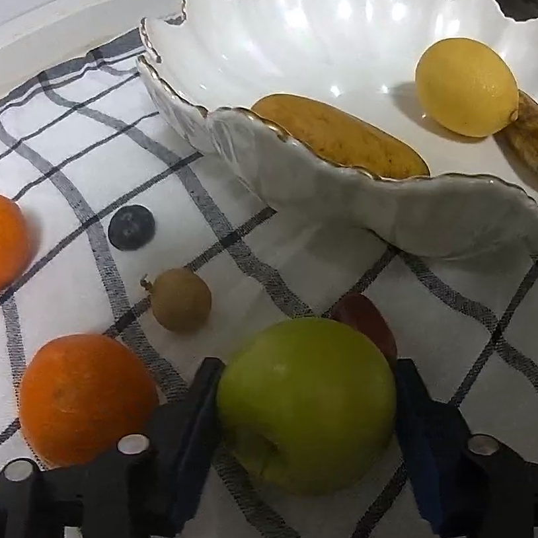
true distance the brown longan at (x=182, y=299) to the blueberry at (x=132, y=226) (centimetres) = 5.1
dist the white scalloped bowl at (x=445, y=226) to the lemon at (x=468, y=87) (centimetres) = 11.6
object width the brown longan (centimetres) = 2.2
